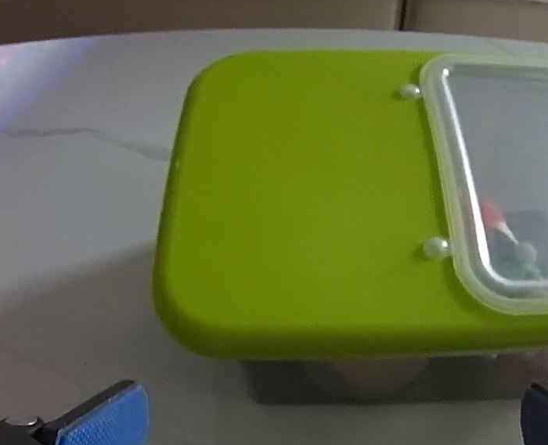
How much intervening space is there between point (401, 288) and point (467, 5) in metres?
0.960

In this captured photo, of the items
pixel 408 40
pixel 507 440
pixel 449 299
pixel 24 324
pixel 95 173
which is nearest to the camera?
pixel 449 299

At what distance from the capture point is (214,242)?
12.65 inches

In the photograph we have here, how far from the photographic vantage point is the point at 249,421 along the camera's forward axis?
1.339 feet

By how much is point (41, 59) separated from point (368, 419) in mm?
593

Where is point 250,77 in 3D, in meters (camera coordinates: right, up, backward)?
(-0.017, 0.101, -0.402)

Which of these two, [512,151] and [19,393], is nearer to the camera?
[512,151]

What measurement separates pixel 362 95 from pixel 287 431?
241 mm

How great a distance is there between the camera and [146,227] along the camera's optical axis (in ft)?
1.724

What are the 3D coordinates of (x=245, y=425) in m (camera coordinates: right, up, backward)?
(-0.022, -0.146, -0.406)

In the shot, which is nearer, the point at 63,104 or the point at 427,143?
the point at 427,143

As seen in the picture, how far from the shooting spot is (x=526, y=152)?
1.140 ft

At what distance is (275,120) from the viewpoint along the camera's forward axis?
37.5cm

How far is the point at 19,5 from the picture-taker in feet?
3.623

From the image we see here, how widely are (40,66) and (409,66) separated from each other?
0.498m

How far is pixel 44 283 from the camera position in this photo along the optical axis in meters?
0.489

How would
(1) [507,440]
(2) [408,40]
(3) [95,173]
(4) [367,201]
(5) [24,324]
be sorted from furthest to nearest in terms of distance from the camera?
(2) [408,40] → (3) [95,173] → (5) [24,324] → (1) [507,440] → (4) [367,201]

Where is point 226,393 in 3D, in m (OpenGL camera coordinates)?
(-0.036, -0.126, -0.423)

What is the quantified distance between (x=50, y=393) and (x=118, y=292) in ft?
0.342

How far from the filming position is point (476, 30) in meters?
1.113

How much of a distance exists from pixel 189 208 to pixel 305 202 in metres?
0.067

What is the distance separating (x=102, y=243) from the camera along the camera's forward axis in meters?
0.515

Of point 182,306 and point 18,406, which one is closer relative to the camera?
point 182,306
